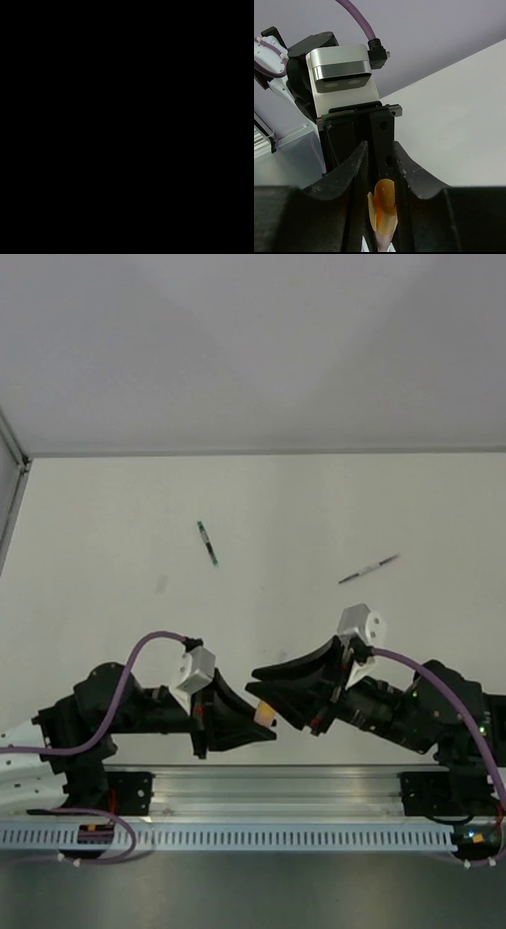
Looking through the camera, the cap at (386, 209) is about 134mm away.
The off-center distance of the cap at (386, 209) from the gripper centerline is 4mm to the right.
